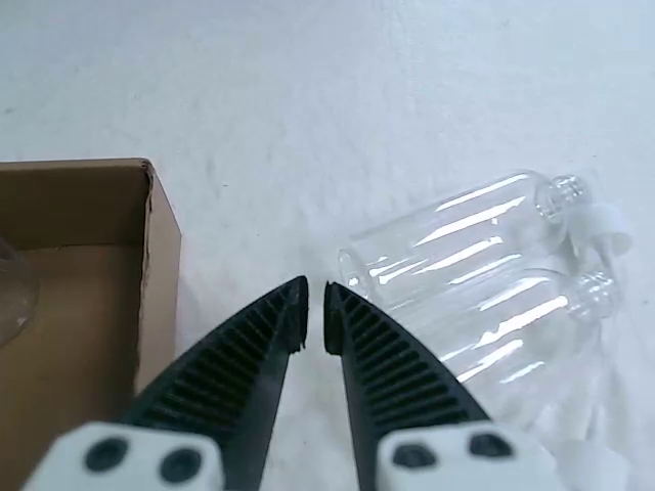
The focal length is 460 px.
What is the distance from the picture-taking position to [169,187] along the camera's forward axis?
232 millimetres

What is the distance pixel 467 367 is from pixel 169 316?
0.123m

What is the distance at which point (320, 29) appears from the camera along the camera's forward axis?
30.6cm

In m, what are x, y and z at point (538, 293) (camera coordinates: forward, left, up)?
(0.212, -0.093, -0.022)

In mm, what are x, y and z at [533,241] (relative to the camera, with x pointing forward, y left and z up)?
(226, -97, 2)

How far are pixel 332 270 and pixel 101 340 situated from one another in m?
0.101

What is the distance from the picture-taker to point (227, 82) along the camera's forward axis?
0.901ft

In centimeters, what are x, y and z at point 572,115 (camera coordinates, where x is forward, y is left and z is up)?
(27.3, -14.0, 7.7)

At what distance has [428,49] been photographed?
0.299 m

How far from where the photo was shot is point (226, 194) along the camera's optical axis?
0.761ft

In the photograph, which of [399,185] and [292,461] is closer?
[292,461]

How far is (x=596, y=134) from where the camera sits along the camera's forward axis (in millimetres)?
266

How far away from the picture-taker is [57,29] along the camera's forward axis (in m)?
0.292

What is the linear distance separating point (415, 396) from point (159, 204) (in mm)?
122

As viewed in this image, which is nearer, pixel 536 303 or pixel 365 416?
pixel 365 416

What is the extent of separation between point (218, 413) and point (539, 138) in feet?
0.788

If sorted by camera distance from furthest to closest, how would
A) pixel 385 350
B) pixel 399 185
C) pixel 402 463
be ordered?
pixel 399 185 → pixel 385 350 → pixel 402 463

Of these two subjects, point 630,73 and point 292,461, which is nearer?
point 292,461

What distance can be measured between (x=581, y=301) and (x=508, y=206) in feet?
0.188

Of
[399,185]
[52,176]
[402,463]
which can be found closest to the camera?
[402,463]

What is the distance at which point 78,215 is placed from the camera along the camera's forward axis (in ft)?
0.610

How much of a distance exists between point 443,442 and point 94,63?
294 mm

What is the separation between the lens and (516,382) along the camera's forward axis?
7.51 inches
